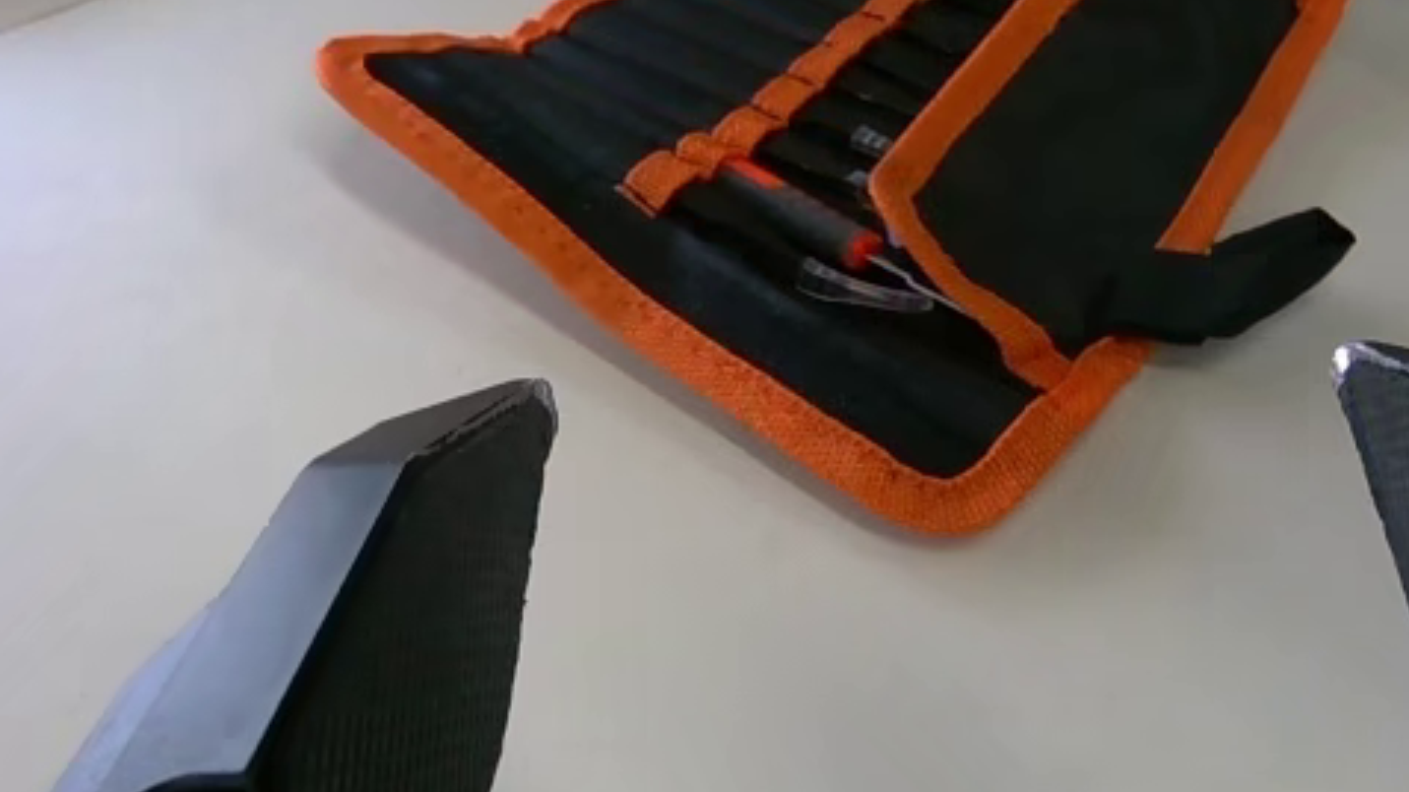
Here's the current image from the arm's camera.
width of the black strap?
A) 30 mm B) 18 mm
B
